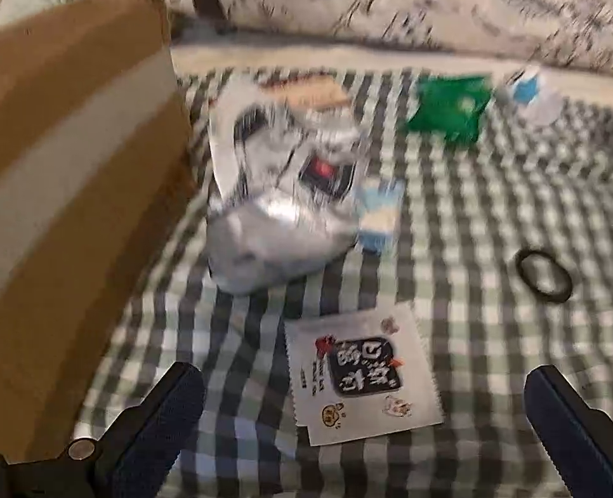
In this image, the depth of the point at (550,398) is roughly 0.079 m.
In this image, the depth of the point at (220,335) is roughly 0.187 m.
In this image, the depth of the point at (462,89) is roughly 0.281 m.
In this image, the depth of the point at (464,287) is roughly 0.192 m.
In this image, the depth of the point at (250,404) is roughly 0.163 m.
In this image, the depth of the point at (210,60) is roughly 0.443 m.
